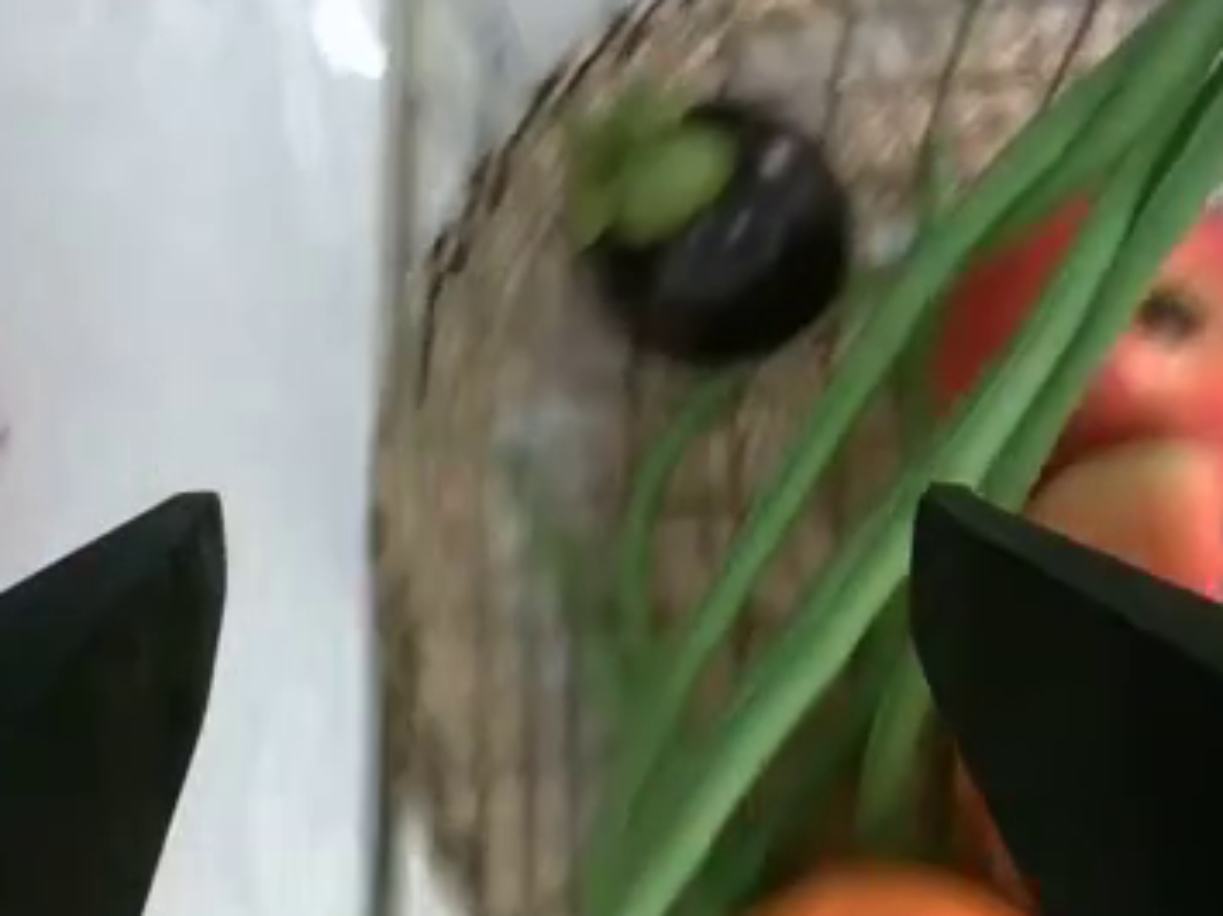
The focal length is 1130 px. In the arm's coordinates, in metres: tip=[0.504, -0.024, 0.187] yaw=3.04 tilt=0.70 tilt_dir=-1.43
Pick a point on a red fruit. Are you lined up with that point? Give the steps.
Red fruit: pixel (1179, 339)
Spot straight below the gripper: (666, 657)
Error right in the image ≈ 0.099 m
Error up in the image ≈ 0.051 m
Image right, in the arm's axes = (cos(yaw), sin(yaw)) = (cos(3.04), sin(3.04)) = (-0.995, 0.101)
Image up, in the arm's axes = (-sin(yaw), cos(yaw)) = (-0.101, -0.995)
Move = error right * image right + error up * image up = 0.099 * (-0.995, 0.101) + 0.051 * (-0.101, -0.995) = (-0.104, -0.041) m
New position = tip + move = (0.504, -0.024) + (-0.104, -0.041) = (0.400, -0.065) m
Length of the move = sqrt((-0.104)^2 + (-0.041)^2) = 0.112 m
Lined up (within 0.02 m)? 0.112 >= 0.02, so no
